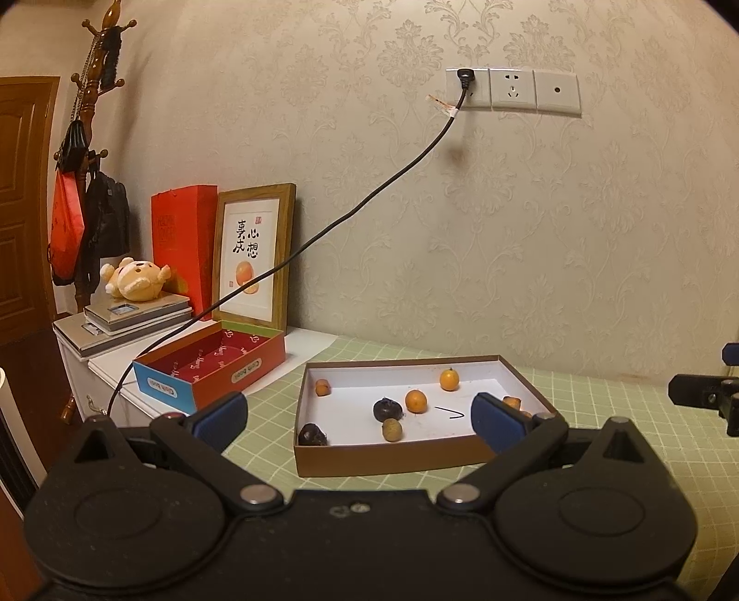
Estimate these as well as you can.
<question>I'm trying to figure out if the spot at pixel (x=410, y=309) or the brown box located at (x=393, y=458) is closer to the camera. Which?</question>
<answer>the brown box located at (x=393, y=458)</answer>
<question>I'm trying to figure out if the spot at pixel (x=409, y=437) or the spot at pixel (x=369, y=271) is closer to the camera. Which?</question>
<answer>the spot at pixel (x=409, y=437)</answer>
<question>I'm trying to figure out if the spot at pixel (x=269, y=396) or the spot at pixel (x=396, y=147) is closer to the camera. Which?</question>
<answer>the spot at pixel (x=269, y=396)</answer>
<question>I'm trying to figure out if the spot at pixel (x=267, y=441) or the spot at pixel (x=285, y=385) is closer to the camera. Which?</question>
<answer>the spot at pixel (x=267, y=441)</answer>
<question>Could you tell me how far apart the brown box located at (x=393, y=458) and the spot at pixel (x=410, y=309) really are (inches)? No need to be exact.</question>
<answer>16 inches</answer>
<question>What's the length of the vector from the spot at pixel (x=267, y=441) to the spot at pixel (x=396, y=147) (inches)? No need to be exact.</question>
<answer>23 inches</answer>
